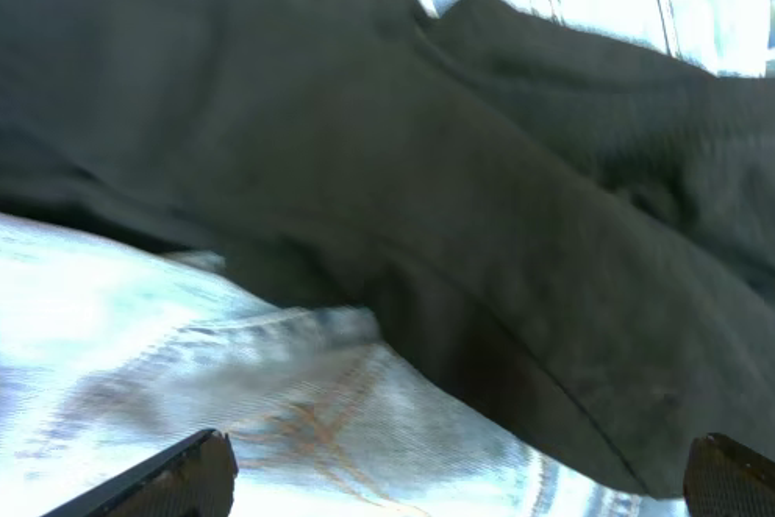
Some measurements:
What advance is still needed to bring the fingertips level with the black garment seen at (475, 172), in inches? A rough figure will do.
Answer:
3 in
